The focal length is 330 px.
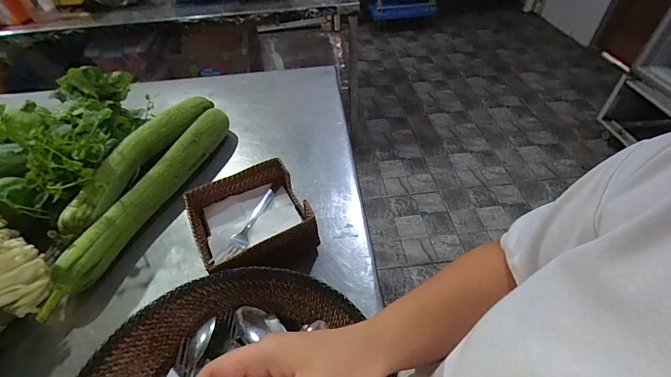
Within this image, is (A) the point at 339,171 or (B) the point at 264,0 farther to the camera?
(B) the point at 264,0

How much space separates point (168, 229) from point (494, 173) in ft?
5.99

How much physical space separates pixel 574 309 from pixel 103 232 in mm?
547

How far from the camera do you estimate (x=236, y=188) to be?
532mm

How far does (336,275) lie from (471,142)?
1904 millimetres

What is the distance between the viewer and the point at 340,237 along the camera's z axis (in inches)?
20.03

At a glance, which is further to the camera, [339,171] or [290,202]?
[339,171]

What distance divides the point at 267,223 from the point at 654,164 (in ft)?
1.35

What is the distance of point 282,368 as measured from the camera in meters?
0.21

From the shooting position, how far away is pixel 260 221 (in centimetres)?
48.9

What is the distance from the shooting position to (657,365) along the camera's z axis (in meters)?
0.14

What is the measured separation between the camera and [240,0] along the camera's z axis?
1478mm

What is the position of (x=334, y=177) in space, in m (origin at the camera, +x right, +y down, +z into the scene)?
(-0.002, -0.020, 0.597)

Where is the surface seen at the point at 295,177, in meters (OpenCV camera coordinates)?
(-0.071, -0.020, 0.589)

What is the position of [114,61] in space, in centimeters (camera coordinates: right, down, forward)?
(-97.6, -56.1, 147.7)

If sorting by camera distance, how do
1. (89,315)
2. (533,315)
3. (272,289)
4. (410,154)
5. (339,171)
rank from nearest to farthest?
1. (533,315)
2. (272,289)
3. (89,315)
4. (339,171)
5. (410,154)

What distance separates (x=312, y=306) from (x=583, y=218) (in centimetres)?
27.8

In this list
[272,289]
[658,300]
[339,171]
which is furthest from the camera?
[339,171]

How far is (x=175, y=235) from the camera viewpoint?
53.0 cm

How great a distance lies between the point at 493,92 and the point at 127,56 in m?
2.39

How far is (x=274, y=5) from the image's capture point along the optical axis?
57.65 inches

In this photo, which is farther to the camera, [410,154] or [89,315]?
[410,154]

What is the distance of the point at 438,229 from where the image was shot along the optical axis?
1621 millimetres
